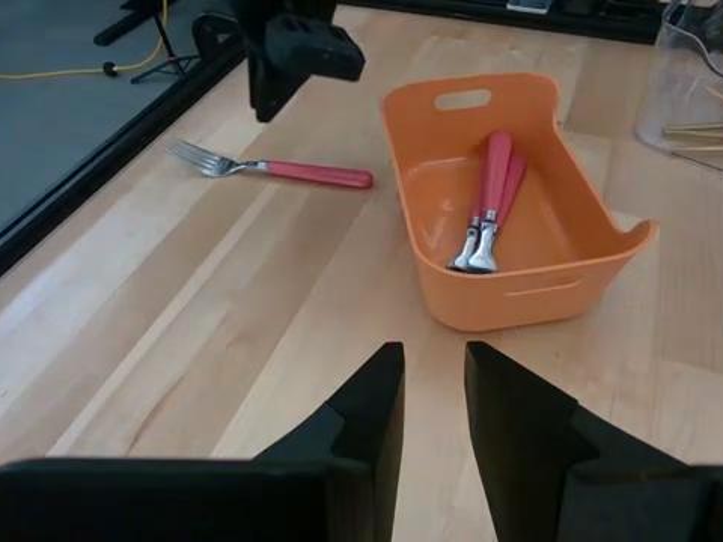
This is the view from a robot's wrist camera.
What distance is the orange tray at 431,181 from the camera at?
423 mm
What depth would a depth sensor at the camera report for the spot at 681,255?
357 mm
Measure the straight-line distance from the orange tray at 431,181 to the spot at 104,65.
2751 mm
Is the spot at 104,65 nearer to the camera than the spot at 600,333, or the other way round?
the spot at 600,333
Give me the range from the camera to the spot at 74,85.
2497 mm
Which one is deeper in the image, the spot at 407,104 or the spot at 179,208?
the spot at 179,208
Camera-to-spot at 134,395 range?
322 mm
